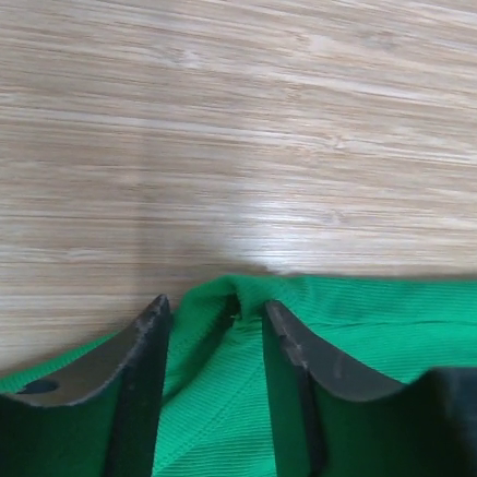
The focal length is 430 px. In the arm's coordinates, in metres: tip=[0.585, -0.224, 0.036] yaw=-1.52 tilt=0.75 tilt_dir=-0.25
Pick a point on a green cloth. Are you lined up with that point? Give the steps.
Green cloth: at (403, 325)
Spot straight below the gripper: (211, 296)
Offset right in the picture ≈ 0.085 m
Offset up in the picture ≈ -0.019 m
Picture right, in the arm's axes = (cos(yaw), sin(yaw)) = (cos(-1.52), sin(-1.52)) = (0.051, -0.999)
Picture up, in the arm's axes = (-sin(yaw), cos(yaw)) = (0.999, 0.051)
Move = offset right × picture right + offset up × picture up = 0.085 × (0.051, -0.999) + (-0.019) × (0.999, 0.051) = (-0.015, -0.086) m
Target = tip + move = (0.585, -0.224) + (-0.015, -0.086) = (0.570, -0.310) m
Length of the move = √((-0.015)² + (-0.086)²) = 0.087 m
Lined up (within 0.02 m)? 0.087 ≥ 0.02, so no
